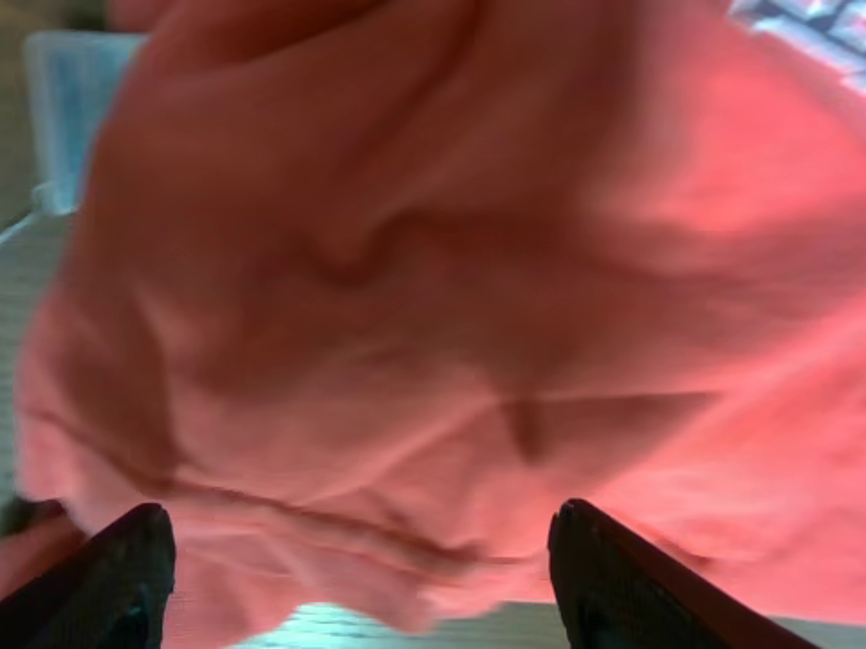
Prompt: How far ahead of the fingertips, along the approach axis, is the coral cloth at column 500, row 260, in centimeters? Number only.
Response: 5.2

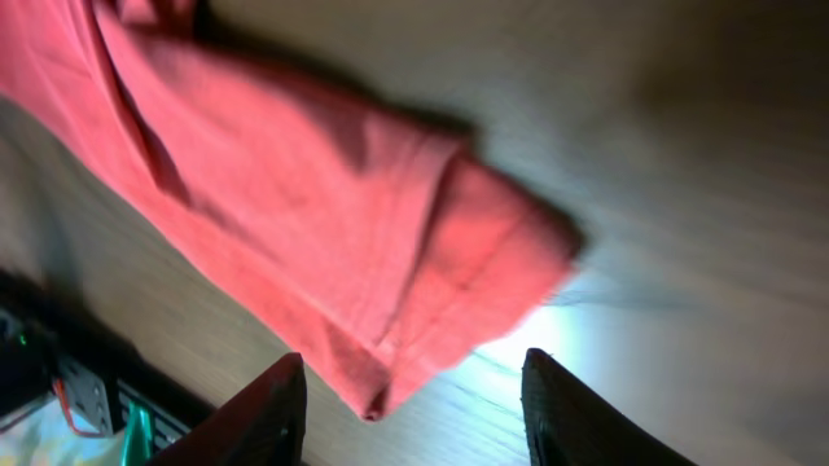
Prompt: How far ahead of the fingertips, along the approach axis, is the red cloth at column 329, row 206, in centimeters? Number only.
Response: 9.7

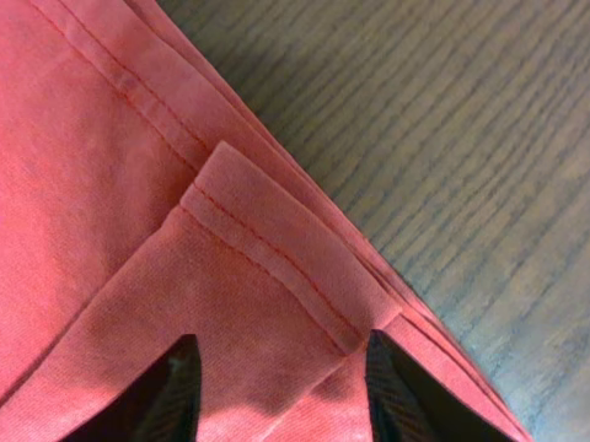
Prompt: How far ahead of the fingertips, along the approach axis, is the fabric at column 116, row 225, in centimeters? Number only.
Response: 2.8

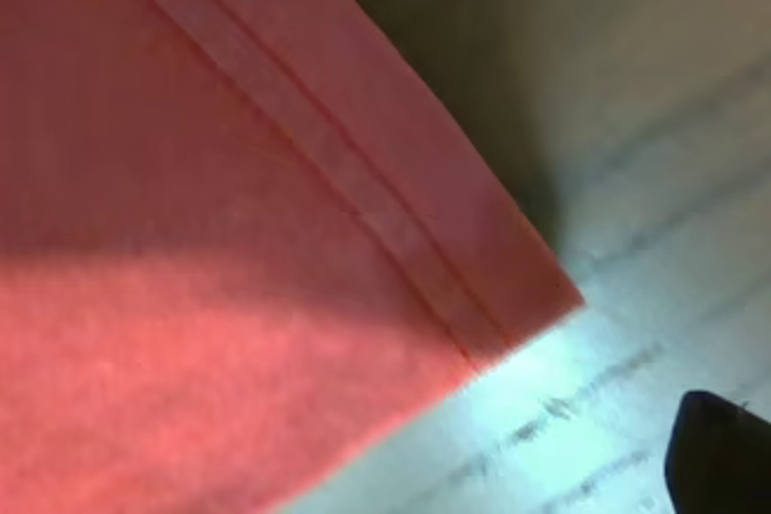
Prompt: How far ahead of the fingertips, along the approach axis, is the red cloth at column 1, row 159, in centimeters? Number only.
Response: 2.4

